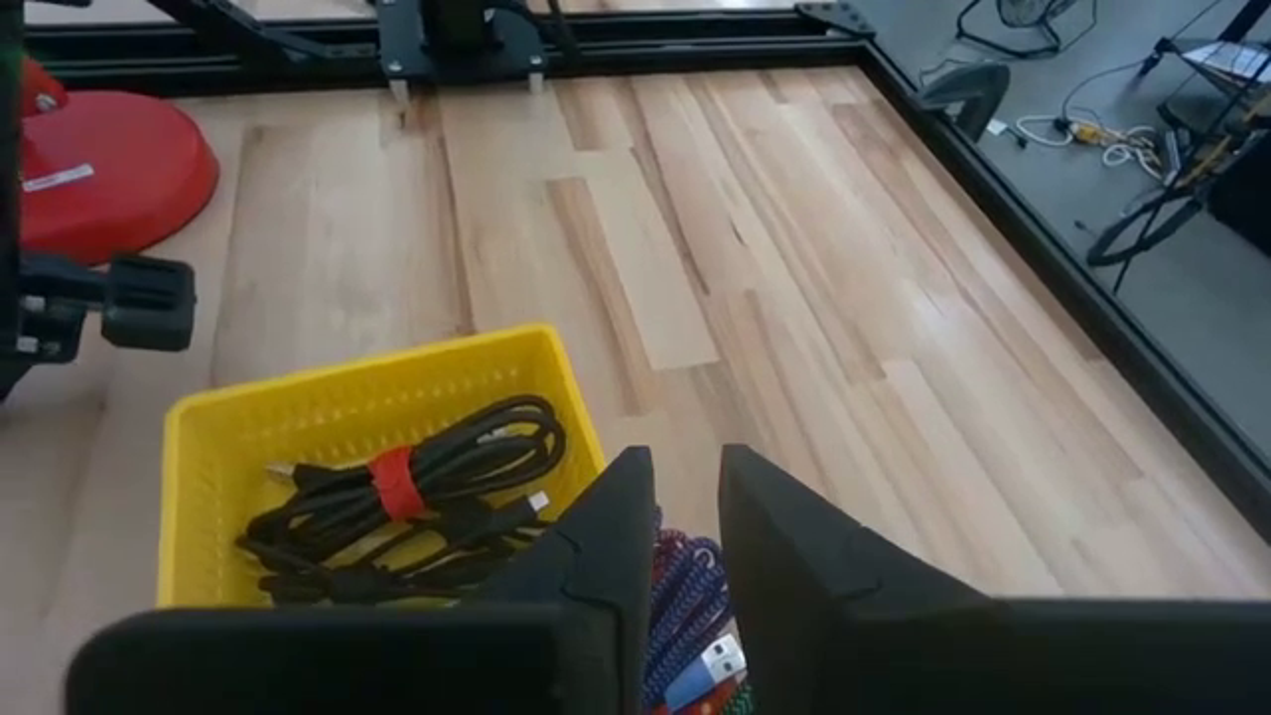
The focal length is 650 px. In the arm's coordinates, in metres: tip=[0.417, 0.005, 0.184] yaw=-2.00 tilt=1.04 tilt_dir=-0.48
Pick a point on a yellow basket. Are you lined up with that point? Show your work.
Yellow basket: at (328, 416)
Spot straight below the gripper: (615, 705)
Offset right in the picture ≈ -0.127 m
Offset up in the picture ≈ 0.098 m
Picture right, in the arm's axes = (cos(yaw), sin(yaw)) = (cos(-2.00), sin(-2.00)) = (-0.416, -0.909)
Picture up, in the arm's axes = (-sin(yaw), cos(yaw)) = (0.909, -0.416)
Move = offset right · picture right + offset up · picture up = -0.127 · (-0.416, -0.909) + 0.098 · (0.909, -0.416) = (0.142, 0.075) m
Goal = tip + move = (0.417, 0.005) + (0.142, 0.075) = (0.559, 0.080) m
Length of the move = √(0.142² + 0.075²) = 0.161 m
Lined up (within 0.02 m)? 0.161 ≥ 0.02, so no
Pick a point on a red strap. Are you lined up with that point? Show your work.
Red strap: at (390, 465)
Spot straight below the gripper: (615, 705)
Offset right in the picture ≈ -0.095 m
Offset up in the picture ≈ 0.073 m
Picture right, in the arm's axes = (cos(yaw), sin(yaw)) = (cos(-2.00), sin(-2.00)) = (-0.416, -0.909)
Picture up, in the arm's axes = (-sin(yaw), cos(yaw)) = (0.909, -0.416)
Move = offset right · picture right + offset up · picture up = -0.095 · (-0.416, -0.909) + 0.073 · (0.909, -0.416) = (0.106, 0.056) m
Goal = tip + move = (0.417, 0.005) + (0.106, 0.056) = (0.523, 0.061) m
Length of the move = √(0.106² + 0.056²) = 0.120 m
Lined up (within 0.02 m)? 0.120 ≥ 0.02, so no
